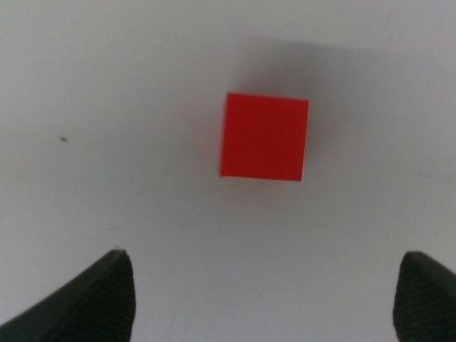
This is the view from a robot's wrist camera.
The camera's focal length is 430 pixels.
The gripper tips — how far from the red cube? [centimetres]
14.2 cm

